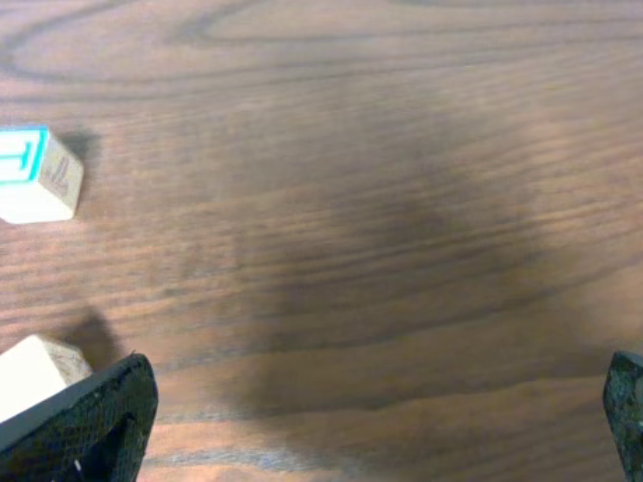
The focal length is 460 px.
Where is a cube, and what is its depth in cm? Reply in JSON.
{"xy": [21, 181], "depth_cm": 18.6}
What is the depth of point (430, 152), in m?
0.237
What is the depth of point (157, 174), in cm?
22.7
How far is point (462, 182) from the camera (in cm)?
23.0
